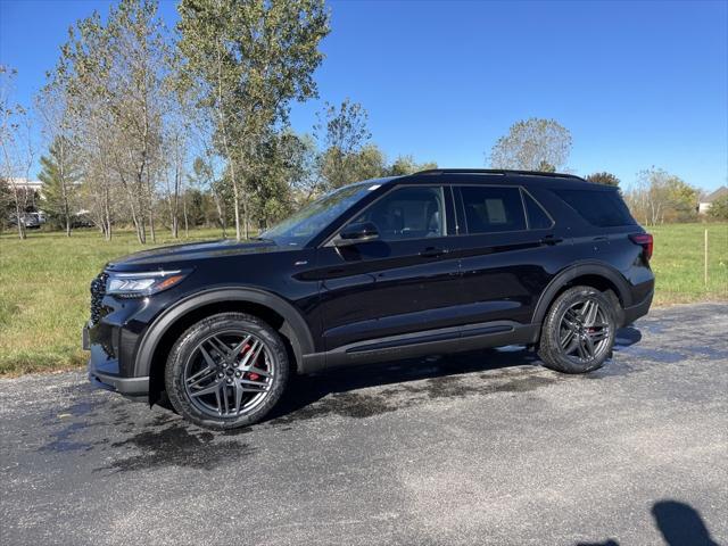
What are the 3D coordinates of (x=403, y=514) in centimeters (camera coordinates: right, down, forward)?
(20, 123, 274)

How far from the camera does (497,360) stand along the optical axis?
5.66 m

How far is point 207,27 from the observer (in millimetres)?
15391

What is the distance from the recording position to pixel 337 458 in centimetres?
339

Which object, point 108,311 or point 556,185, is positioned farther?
point 556,185

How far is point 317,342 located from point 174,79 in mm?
16207

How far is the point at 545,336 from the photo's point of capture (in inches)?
195

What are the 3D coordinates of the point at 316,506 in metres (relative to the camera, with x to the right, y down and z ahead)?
(-0.25, 1.23, 2.83)

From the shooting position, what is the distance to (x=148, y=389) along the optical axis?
3.65 metres

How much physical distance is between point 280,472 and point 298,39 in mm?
16224

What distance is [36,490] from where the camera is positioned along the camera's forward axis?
3.05 m

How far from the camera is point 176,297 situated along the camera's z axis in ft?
12.0

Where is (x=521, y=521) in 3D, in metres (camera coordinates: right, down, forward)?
(0.78, 1.23, 2.66)

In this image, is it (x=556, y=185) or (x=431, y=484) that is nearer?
(x=431, y=484)

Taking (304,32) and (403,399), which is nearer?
(403,399)

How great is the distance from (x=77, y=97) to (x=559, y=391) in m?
27.2

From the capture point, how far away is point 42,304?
883 cm

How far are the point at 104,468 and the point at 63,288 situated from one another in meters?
8.40

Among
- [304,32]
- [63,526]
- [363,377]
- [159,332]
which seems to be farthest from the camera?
[304,32]

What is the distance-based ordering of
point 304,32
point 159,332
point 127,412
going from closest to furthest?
point 159,332 → point 127,412 → point 304,32

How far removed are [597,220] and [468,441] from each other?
2.82 metres

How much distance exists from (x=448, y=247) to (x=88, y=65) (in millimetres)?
24273

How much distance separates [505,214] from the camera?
15.8ft
